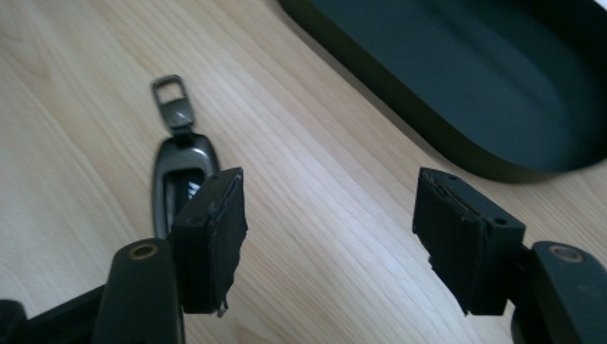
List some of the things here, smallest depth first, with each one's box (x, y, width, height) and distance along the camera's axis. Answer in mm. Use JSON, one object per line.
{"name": "black key fob", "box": [152, 75, 67, 163], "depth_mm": 183}
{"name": "black tray", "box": [281, 0, 326, 182], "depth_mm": 228}

